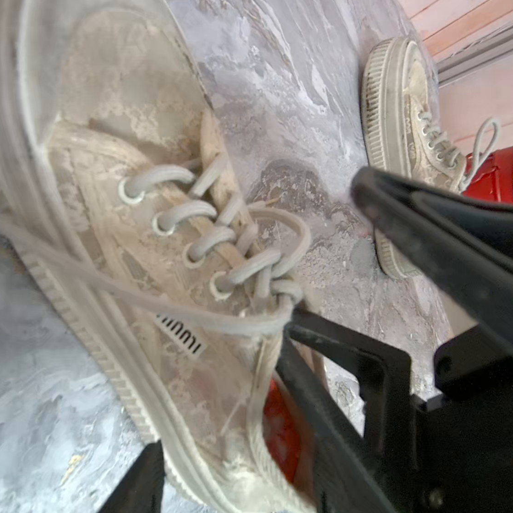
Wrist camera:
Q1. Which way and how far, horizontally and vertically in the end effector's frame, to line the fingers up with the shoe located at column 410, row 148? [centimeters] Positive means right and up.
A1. (18, 6)

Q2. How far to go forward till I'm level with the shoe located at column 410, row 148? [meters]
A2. 0.28

